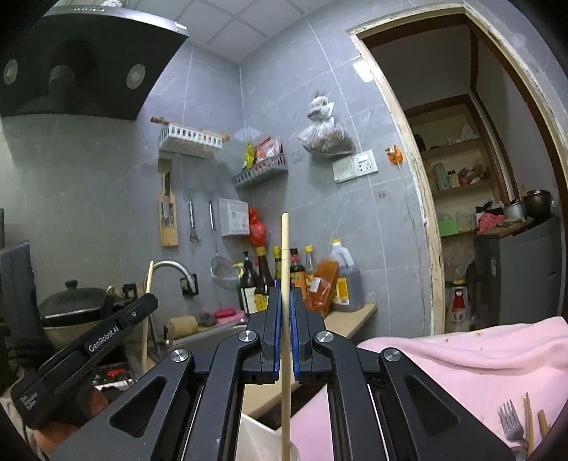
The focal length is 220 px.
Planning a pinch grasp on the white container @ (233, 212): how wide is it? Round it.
0.13 meters
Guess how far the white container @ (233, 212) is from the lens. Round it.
0.90 meters
